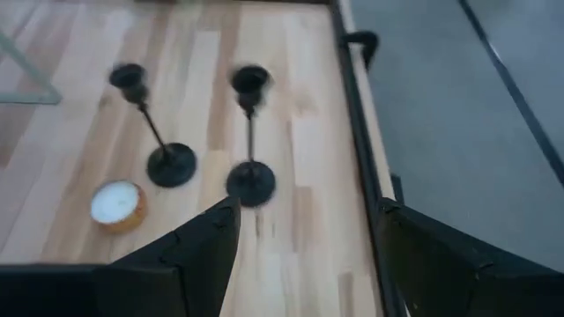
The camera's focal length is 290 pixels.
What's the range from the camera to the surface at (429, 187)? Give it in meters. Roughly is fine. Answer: About 1.4 m
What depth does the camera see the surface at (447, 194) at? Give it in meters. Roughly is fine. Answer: About 1.4 m
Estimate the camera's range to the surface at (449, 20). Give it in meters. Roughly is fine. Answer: About 2.1 m
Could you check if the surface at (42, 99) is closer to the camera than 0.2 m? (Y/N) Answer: N
